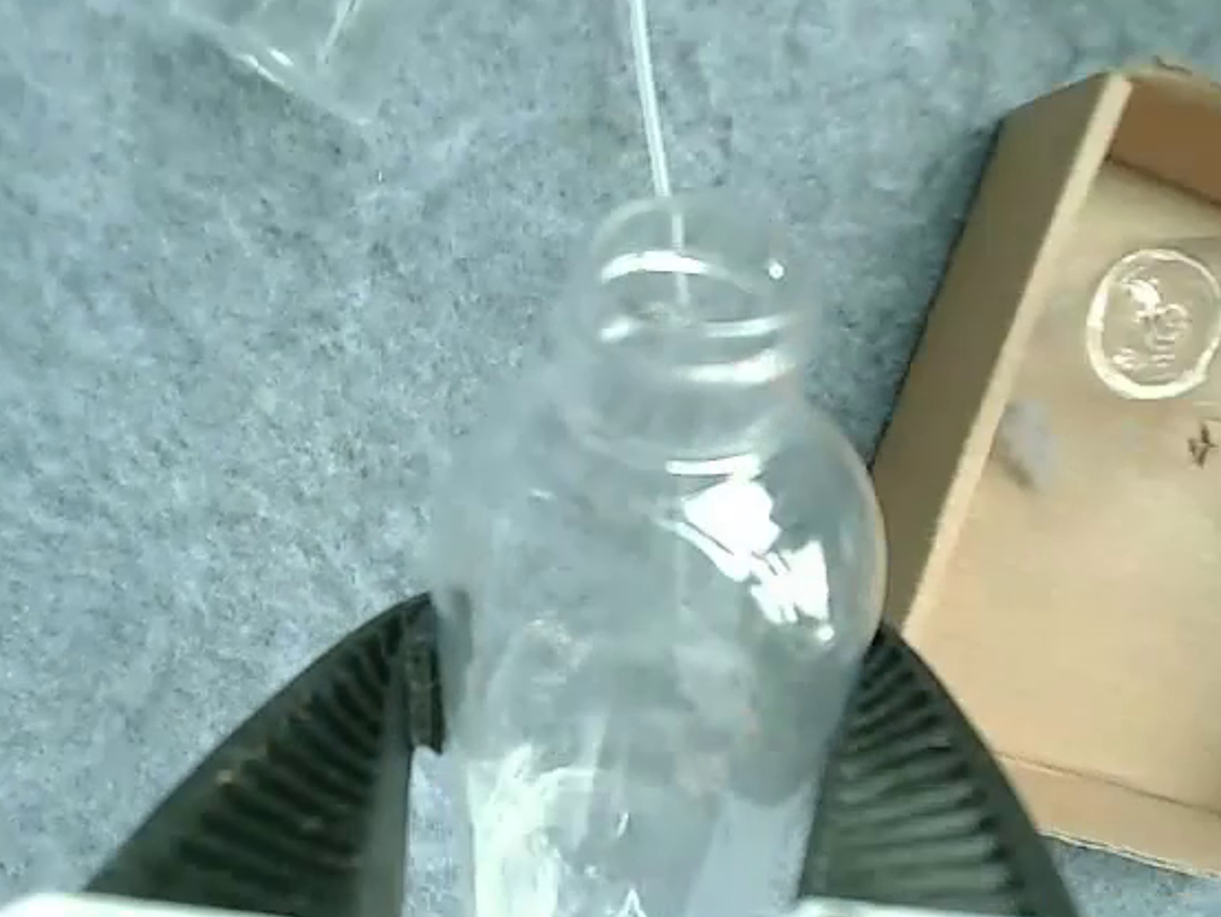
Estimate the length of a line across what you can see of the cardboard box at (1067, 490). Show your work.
Real span ≈ 16.3 cm
Endpoints: (1067, 89), (1067, 836)
Span in the image = 836 − 89 = 747 px
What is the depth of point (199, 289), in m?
0.217
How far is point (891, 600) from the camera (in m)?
0.209
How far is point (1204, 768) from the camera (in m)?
0.262
